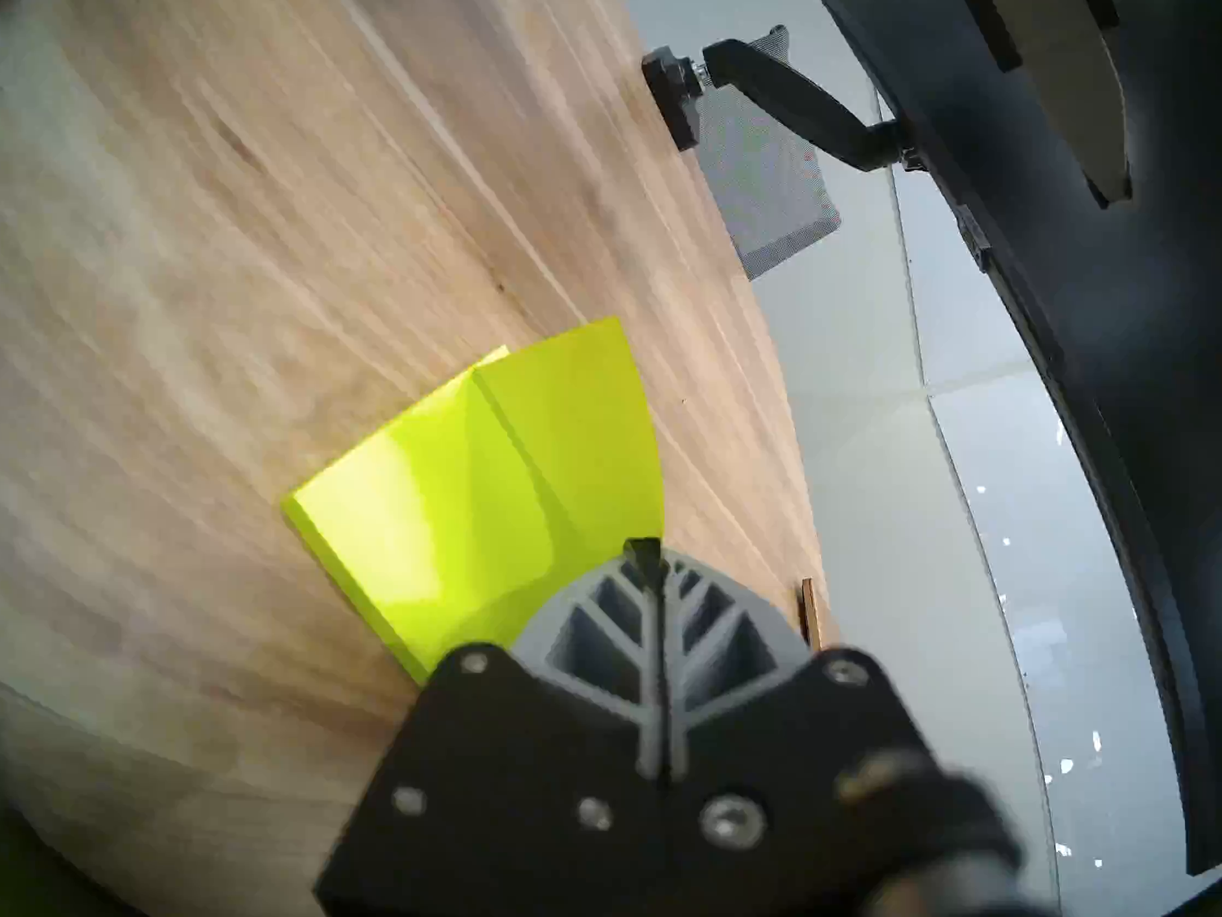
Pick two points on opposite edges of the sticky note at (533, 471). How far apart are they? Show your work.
Actual size ≈ 7.7 cm
Opposite edges: (350, 604), (644, 392)
Apparent size = √((644 - 350)² + (604 - 392)²) = 362 px
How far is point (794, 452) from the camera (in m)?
0.739
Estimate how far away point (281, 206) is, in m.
0.100
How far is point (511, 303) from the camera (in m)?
0.175
